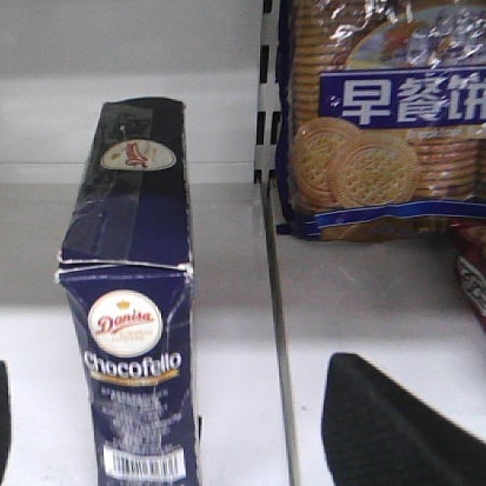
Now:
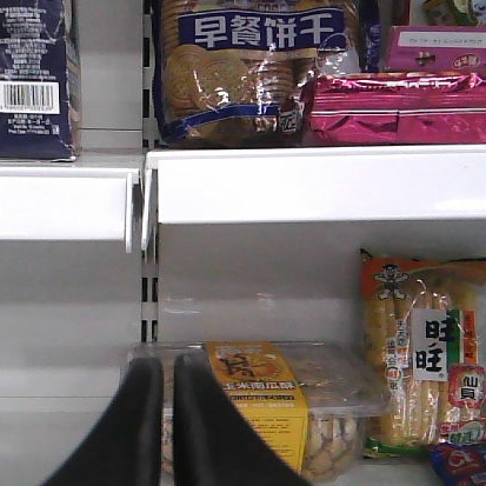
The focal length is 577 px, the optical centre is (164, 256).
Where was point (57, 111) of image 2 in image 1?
[182, 474]
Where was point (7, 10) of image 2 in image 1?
[113, 393]
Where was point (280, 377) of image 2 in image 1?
hidden
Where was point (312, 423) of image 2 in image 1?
out of view
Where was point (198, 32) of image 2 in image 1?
[348, 101]
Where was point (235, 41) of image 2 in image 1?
[403, 118]
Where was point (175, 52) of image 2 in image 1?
[312, 123]
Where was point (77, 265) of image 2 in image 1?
hidden
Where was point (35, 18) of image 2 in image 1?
[153, 403]
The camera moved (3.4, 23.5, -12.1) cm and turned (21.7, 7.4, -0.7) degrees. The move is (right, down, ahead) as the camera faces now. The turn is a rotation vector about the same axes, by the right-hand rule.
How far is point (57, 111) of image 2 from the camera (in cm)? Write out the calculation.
Match in image 1: (182, 474)
Lens distortion: small
Without the rotation = (182, 474) rotated by (-21.7, -7.4, 0.7) degrees = (96, 785)
Parallax in y = 785 - 111 = 674 px
Pixels from centre = 785 - 256 = 529 px
Depth = (focal length × move down - pixels from centre × move ahead) / parallax = (577 × 23.5 - 529 × (-12.1)) / 674 = (13559.5 - (-6400.9)) / 674 = 19960.4 / 674 = 29.6 cm
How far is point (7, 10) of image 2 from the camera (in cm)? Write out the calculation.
Match in image 1: (113, 393)
Lens distortion: small
Without the rotation = (113, 393) rotated by (-21.7, -7.4, 0.7) degrees = (15, 667)
Parallax in y = 667 - 10 = 657 px
Pixels from centre = 667 - 256 = 411 px
Depth = (focal length × move down - pixels from centre × move ahead) / parallax = (577 × 23.5 - 411 × (-12.1)) / 657 = (13559.5 - (-4973.1)) / 657 = 18532.6 / 657 = 28.2 cm
